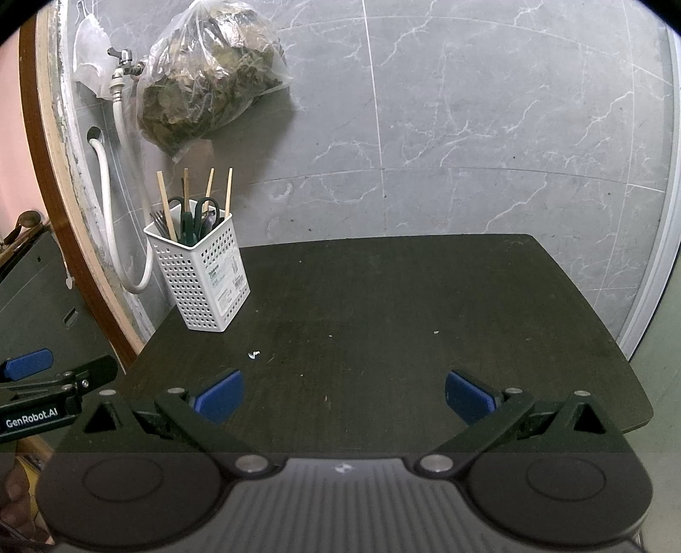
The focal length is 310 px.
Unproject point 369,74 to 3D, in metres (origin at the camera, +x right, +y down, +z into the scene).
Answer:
(0.041, -0.389, 0.455)

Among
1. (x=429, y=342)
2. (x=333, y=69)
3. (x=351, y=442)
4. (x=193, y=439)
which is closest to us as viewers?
(x=193, y=439)

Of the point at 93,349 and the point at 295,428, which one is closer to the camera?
the point at 295,428

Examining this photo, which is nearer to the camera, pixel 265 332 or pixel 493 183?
pixel 265 332

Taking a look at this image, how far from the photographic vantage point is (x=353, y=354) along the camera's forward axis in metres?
0.380

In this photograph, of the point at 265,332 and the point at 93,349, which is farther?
the point at 93,349

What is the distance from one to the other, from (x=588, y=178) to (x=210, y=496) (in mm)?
767

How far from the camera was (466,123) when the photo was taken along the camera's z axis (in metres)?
0.487

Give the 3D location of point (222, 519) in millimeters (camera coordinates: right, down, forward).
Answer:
(-19, 35, 37)

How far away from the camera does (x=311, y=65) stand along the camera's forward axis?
1.474 feet

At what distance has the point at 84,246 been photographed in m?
0.540

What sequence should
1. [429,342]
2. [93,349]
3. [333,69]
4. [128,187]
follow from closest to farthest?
[429,342], [333,69], [128,187], [93,349]

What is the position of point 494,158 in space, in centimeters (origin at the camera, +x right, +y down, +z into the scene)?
(28.7, -26.4, 51.9)

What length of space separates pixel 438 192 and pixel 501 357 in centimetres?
36.0

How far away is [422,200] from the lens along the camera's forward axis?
589 mm

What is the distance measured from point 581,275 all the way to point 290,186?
72.9 centimetres

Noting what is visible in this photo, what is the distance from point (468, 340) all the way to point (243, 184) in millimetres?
515

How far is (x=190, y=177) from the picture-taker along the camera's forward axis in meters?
0.592

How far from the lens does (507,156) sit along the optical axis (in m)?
0.510

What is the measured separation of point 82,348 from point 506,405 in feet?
4.014

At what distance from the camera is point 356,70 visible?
452 mm

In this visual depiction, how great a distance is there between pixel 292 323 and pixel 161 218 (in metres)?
0.237

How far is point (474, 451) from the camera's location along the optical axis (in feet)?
0.192
